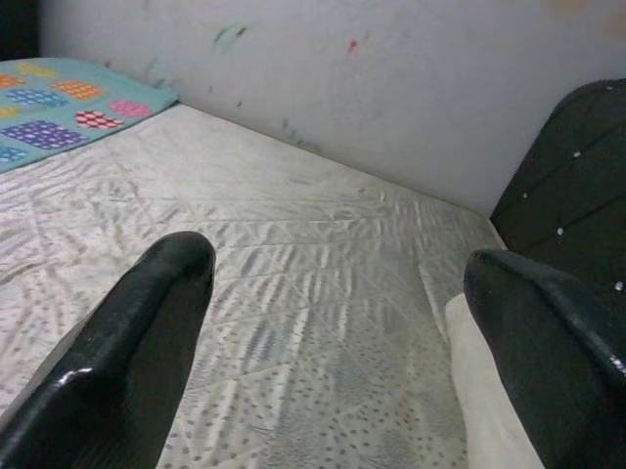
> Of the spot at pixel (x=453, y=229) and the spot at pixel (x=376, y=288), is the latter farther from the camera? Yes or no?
No.
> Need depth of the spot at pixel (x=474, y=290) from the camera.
~0.10 m.
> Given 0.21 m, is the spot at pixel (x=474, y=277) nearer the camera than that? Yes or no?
Yes.
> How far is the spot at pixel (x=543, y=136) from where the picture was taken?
~1.25 m.
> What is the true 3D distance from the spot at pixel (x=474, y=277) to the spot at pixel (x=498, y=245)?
~1.24 m.
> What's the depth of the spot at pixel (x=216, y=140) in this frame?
~1.23 m.
